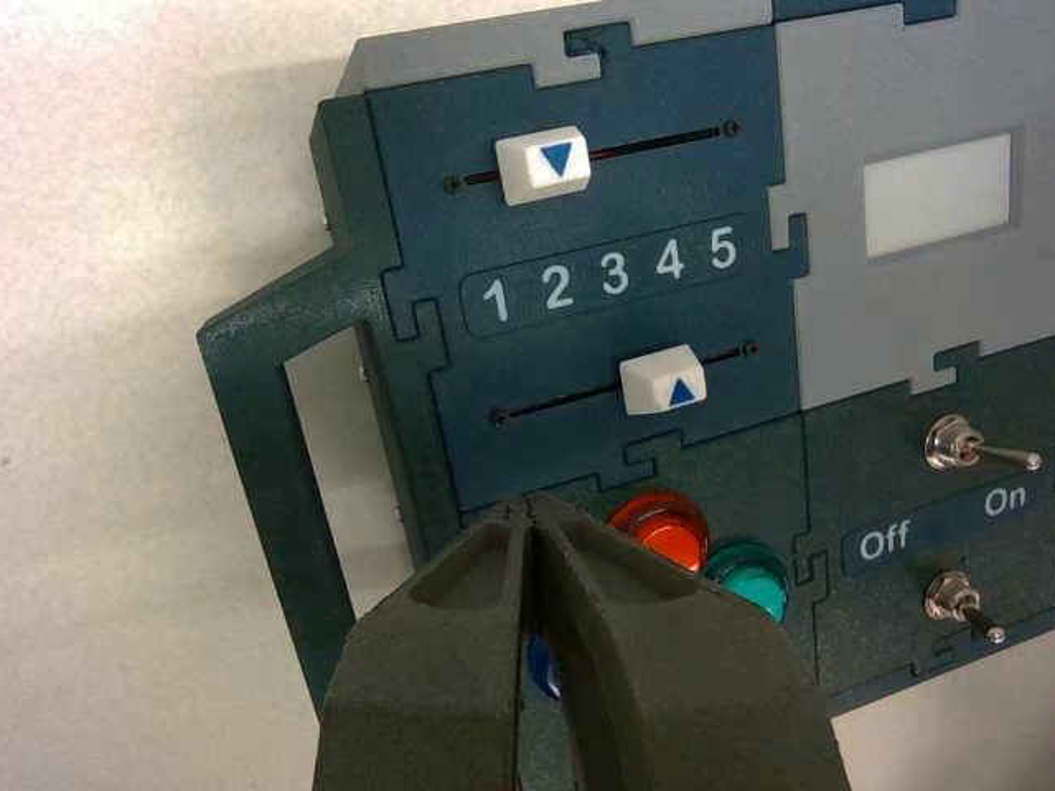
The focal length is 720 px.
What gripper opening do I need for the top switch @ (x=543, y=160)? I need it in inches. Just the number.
0.6

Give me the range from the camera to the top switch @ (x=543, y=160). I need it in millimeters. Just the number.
157

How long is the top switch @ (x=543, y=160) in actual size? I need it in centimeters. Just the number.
2.0

